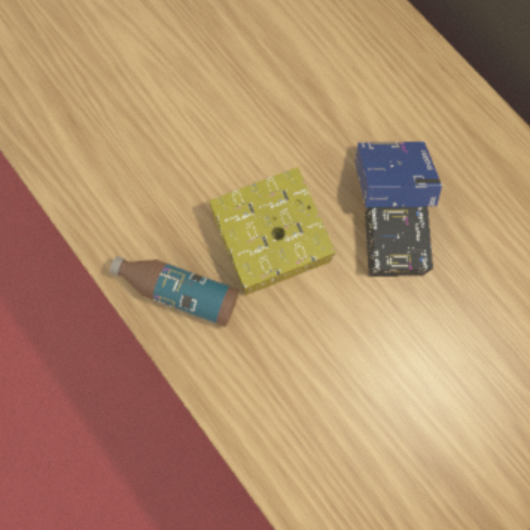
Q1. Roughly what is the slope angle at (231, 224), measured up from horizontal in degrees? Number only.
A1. 0

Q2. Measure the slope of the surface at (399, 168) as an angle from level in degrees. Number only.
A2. 34

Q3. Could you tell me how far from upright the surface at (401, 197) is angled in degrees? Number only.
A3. 34

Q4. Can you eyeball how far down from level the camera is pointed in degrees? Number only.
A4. 78

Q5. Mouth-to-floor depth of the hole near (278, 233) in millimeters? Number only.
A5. 35

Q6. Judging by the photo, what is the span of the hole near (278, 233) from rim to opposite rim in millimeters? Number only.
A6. 22

